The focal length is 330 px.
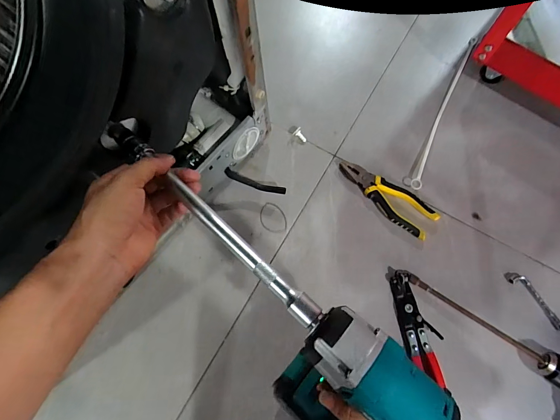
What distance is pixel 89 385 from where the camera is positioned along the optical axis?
50.6cm

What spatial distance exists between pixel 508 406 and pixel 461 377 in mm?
75

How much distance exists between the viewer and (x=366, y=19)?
648 mm

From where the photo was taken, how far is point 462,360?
1.566 feet

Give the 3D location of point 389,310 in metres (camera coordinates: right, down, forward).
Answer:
(0.177, 0.161, 0.515)

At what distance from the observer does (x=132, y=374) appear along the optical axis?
1.685ft

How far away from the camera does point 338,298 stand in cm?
52.2

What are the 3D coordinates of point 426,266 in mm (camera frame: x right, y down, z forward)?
(246, 95, 533)

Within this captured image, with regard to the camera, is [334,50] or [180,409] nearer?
[180,409]

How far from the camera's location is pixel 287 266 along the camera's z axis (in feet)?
1.790

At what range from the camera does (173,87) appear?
353 mm

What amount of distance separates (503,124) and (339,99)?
0.302 m

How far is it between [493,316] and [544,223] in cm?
18.3

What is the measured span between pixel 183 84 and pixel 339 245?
0.336 m

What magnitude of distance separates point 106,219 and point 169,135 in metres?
0.158

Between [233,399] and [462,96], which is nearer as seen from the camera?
[233,399]

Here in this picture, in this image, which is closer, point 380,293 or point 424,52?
point 380,293

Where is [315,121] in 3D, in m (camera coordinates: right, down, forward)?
(0.068, -0.166, 0.613)

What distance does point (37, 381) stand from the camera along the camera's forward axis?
0.784ft

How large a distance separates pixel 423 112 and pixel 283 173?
0.920 feet

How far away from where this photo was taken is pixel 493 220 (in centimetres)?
54.5
